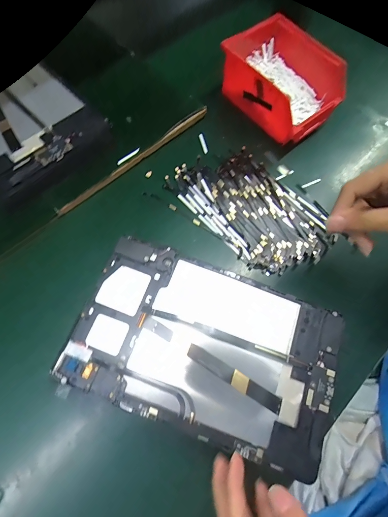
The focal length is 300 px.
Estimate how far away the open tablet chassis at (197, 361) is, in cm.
28.0
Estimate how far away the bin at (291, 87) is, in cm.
38.6
